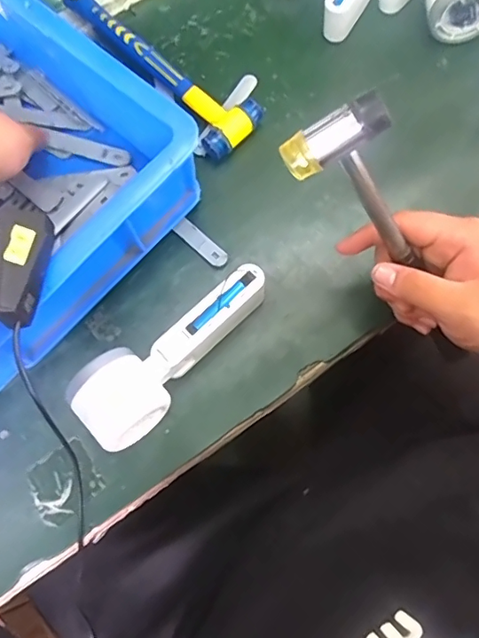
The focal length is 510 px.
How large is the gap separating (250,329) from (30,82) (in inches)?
12.24

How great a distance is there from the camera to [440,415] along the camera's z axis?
48.3cm

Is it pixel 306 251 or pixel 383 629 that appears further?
pixel 306 251

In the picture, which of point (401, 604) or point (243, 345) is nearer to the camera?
point (401, 604)

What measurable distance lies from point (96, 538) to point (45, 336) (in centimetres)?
15.9

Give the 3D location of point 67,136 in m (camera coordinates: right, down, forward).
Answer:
(-0.155, -0.165, 0.464)

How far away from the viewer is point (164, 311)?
1.395 ft

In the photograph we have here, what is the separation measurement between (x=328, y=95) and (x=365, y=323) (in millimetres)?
220

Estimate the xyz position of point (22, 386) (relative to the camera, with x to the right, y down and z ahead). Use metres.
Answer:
(-0.173, 0.054, 0.415)

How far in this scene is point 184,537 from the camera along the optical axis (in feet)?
1.69

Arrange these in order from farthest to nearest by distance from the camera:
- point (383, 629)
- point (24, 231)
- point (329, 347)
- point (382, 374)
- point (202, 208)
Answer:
point (382, 374), point (202, 208), point (329, 347), point (24, 231), point (383, 629)

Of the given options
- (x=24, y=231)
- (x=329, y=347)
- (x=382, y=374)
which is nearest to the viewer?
(x=24, y=231)

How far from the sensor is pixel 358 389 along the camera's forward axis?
1.663 ft

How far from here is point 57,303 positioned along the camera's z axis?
1.354ft

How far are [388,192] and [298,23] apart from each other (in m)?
0.20

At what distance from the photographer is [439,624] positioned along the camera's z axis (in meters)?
0.21

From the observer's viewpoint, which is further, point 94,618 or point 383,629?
point 94,618

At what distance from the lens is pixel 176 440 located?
0.40m

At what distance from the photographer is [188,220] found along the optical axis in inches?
17.40

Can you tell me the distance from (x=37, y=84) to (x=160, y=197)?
0.562ft

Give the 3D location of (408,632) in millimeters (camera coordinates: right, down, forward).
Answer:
(71, 132, 217)

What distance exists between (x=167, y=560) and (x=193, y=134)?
393 millimetres

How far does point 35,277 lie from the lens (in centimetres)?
31.7
